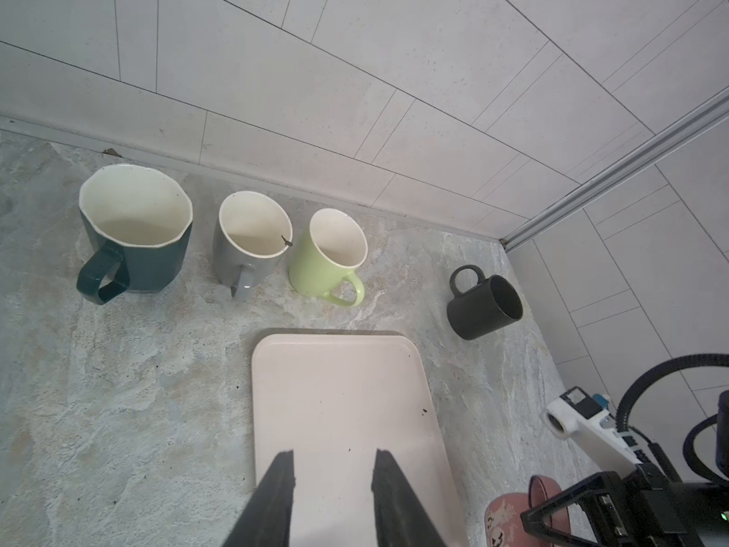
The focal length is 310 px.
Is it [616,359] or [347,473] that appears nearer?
[347,473]

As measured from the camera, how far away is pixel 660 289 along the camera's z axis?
0.673 metres

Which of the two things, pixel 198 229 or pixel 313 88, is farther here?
pixel 313 88

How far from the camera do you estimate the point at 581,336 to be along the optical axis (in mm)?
764

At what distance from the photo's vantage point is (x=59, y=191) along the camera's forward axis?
1.040ft

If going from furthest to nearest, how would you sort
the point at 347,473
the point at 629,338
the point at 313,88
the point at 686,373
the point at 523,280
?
the point at 523,280, the point at 629,338, the point at 686,373, the point at 313,88, the point at 347,473

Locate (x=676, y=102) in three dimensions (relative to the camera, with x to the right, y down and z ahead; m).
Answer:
(0.545, -0.279, 0.622)

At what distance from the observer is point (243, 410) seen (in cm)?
32.2

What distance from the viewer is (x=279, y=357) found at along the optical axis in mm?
371

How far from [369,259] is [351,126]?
20.4cm

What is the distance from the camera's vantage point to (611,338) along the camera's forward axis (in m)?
0.722

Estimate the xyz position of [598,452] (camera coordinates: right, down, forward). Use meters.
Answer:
(0.231, 0.167, 0.321)

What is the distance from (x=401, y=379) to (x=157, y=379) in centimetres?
32.3

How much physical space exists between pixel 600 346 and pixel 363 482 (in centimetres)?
64.9

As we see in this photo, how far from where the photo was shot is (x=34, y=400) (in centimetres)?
23.1

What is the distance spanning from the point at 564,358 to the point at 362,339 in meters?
0.595

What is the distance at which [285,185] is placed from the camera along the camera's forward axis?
0.549m

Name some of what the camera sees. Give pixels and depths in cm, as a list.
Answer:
- black mug (483,308): 54.4 cm
